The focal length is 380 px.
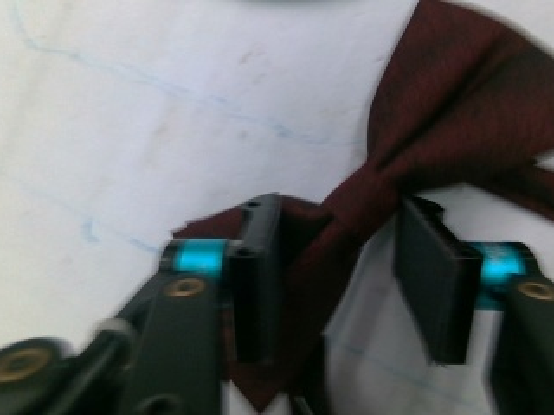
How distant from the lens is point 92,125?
5.62 inches

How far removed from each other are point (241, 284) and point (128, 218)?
0.080 m

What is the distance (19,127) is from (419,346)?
0.541ft

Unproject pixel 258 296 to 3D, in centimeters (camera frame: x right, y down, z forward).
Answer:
(-0.3, 1.7, 7.0)

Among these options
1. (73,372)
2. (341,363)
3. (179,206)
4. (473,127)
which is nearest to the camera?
(73,372)

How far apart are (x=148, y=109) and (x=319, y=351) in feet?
0.328

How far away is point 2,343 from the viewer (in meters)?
0.147

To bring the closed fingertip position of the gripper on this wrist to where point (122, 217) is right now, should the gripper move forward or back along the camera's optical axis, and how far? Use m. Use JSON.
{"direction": "forward", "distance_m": 0.024}

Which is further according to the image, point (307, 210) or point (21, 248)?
point (21, 248)

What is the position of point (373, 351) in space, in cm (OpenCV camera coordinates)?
(2.8, 4.2, 10.8)

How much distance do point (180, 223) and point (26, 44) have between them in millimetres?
100

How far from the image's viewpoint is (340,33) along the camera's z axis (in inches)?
4.64

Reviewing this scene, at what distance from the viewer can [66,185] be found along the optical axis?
14.4 cm

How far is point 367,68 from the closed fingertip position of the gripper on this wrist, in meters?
0.052

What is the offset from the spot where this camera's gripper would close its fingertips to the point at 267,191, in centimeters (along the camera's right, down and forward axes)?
(-2.0, -1.3, 0.9)

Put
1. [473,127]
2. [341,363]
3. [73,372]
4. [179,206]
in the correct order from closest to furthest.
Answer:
[73,372] < [473,127] < [341,363] < [179,206]

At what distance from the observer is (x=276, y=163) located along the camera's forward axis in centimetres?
12.1

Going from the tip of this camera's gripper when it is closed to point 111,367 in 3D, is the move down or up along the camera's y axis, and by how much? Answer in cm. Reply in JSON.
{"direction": "down", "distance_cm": 1.7}

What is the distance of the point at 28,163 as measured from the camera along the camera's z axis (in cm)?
15.0

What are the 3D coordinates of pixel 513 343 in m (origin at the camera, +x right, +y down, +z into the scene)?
(0.039, 0.023, 0.059)

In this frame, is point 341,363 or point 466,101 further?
point 341,363

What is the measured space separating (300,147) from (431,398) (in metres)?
0.083

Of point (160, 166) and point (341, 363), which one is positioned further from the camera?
point (160, 166)

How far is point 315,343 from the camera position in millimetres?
100

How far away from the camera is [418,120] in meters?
0.088

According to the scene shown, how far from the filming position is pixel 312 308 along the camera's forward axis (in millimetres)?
93

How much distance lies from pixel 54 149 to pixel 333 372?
0.421ft
